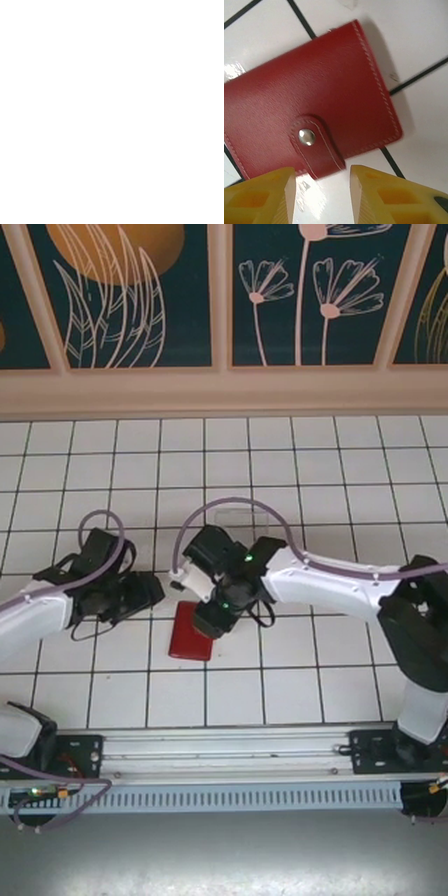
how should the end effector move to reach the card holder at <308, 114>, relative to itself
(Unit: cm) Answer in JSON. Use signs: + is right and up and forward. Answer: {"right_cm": -1, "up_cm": 1, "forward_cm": 4}
